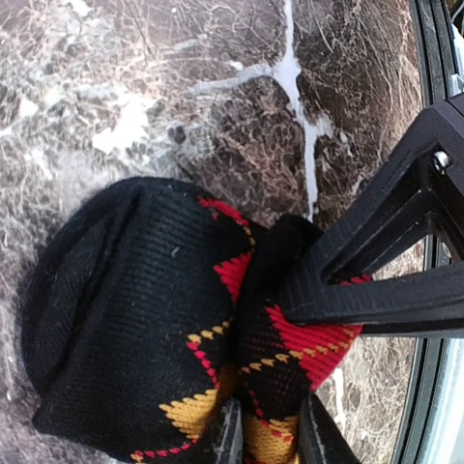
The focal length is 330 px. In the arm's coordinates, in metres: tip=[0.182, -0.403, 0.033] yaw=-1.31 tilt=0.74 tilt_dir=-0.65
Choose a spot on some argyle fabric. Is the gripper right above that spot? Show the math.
Argyle fabric: at (152, 318)
Spot straight below the gripper: (268, 406)
Offset right in the picture ≈ -0.031 m
Offset up in the picture ≈ 0.031 m
Picture right, in the arm's axes = (cos(yaw), sin(yaw)) = (cos(-1.31), sin(-1.31)) = (0.258, -0.966)
Picture up, in the arm's axes = (-sin(yaw), cos(yaw)) = (0.966, 0.258)
Move = offset right × picture right + offset up × picture up = -0.031 × (0.258, -0.966) + 0.031 × (0.966, 0.258) = (0.022, 0.038) m
Goal = tip + move = (0.182, -0.403) + (0.022, 0.038) = (0.204, -0.365) m
Distance to move = √(0.022² + 0.038²) = 0.044 m
Lined up (within 0.02 m)? 0.044 ≥ 0.02, so no
